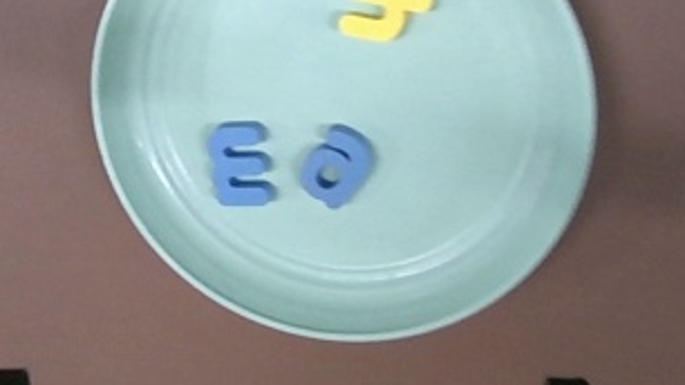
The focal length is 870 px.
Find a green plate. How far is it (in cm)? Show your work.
Location: (224, 32)
Endpoints: (92, 99), (594, 99)
Apparent size = 594 − 92 = 502 px
True size ≈ 19.8 cm
Distance = focal length × true size / apparent size = 870 × 19.8 / 502 = 34.3 cm
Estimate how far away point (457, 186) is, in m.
0.36
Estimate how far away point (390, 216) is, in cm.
37.3
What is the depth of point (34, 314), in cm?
42.6
